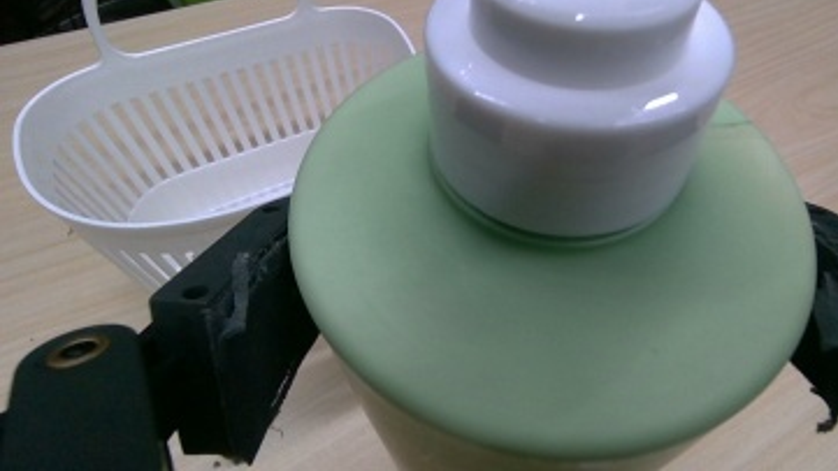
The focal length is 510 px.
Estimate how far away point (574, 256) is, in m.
0.064
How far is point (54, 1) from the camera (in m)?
1.539
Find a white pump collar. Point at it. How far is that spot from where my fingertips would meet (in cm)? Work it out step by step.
Where the fingertips would meet: pixel (535, 226), depth ≈ 11.4 cm
White pump collar: pixel (581, 77), depth ≈ 5.0 cm
Ahead = object depth - fingertip depth = 5.0 - 11.4 = -6.4 cm
Right of the fingertips ≈ -0.1 cm
Down from the fingertips ≈ -1.9 cm
Total distance = √(ahead² + right² + down²) = √((-6.4)² + (-0.1)² + (-1.9)²) = 6.7 cm
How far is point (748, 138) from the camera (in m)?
0.078
